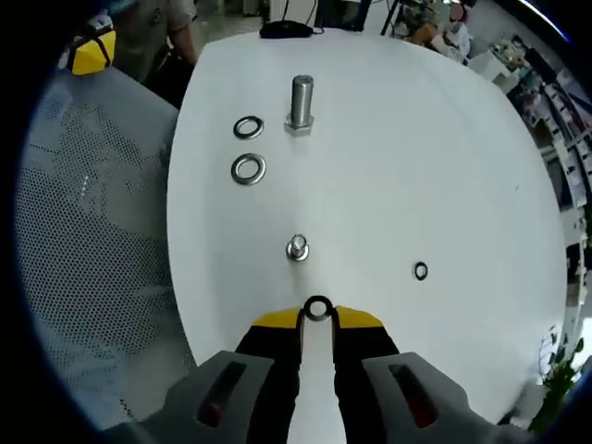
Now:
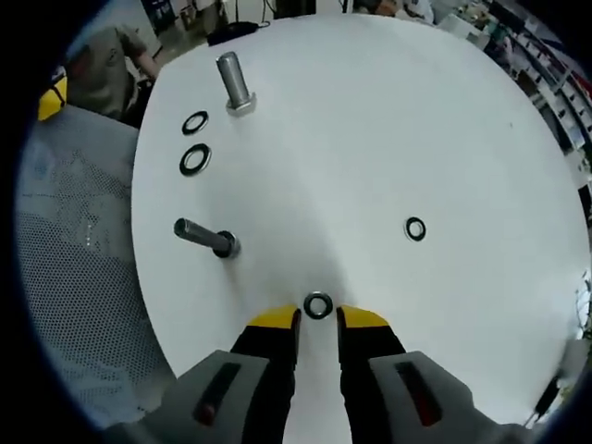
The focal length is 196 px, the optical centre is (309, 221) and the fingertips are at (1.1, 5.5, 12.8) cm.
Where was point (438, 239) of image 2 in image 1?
[434, 281]
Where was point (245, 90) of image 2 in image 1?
[307, 113]
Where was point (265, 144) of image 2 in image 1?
[318, 174]
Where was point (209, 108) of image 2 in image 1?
[265, 117]
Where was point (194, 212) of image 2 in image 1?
[244, 222]
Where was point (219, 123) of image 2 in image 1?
[275, 137]
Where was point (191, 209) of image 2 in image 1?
[240, 217]
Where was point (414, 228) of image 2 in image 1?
[420, 270]
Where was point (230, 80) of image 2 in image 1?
[299, 103]
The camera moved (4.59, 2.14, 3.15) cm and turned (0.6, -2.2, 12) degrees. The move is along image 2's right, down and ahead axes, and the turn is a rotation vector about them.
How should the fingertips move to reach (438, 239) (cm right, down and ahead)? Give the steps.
Same point in image 1: (434, 281)
Lens distortion: too large to triangulate
Depth ≈ 13.9 cm
Right of the camera ≈ 10.9 cm
Down from the camera ≈ 1.5 cm
From the fingertips = (right, down, depth) − fingertips = (10.9, 1.5, 13.9) − (1.1, 5.5, 12.8) = (9.8, -4.0, 1.1) cm
Between the fingers? no
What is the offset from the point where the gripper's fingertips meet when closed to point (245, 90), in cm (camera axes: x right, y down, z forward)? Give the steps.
Same point in image 1: (307, 113)
Lens distortion: too large to triangulate
Depth ≈ 15.3 cm
Right of the camera ≈ -6.3 cm
Down from the camera ≈ -12.9 cm
From the fingertips = (right, down, depth) − fingertips = (-6.3, -12.9, 15.3) − (1.1, 5.5, 12.8) = (-7.4, -18.4, 2.5) cm
Between the fingers? no
